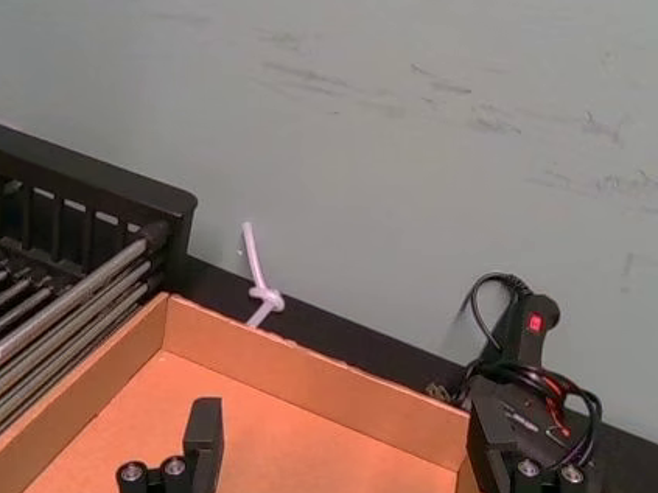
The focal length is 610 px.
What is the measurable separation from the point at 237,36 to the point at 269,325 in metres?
0.197

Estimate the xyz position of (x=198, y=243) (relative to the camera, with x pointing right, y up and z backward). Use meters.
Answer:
(-0.102, 0.003, -0.477)

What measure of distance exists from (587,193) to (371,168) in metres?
0.137

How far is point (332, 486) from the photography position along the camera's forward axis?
0.316 m

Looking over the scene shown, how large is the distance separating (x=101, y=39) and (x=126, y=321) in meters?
0.221

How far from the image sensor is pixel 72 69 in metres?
0.456

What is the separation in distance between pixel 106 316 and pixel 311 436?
129mm

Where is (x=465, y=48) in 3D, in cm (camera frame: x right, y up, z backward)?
(8.2, 11.9, -36.6)

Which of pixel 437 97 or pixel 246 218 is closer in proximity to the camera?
pixel 437 97

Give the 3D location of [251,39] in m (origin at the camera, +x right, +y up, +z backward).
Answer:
(-0.052, 0.138, -0.403)

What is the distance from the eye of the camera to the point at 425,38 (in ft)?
1.214

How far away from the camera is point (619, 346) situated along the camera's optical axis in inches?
16.07

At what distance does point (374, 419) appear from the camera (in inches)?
13.68

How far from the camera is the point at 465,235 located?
1.346ft

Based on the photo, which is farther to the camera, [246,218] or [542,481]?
[246,218]

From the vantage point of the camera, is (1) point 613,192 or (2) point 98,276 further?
(1) point 613,192

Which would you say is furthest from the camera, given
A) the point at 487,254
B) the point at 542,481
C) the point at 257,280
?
the point at 257,280

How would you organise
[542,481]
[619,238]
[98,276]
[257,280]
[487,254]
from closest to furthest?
[542,481] → [98,276] → [619,238] → [487,254] → [257,280]

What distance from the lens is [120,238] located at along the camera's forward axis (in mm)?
362

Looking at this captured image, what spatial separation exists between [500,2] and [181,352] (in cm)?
27.9

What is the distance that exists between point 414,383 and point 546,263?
117 mm

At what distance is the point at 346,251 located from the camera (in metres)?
0.441

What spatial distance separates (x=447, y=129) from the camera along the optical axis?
38.7 centimetres
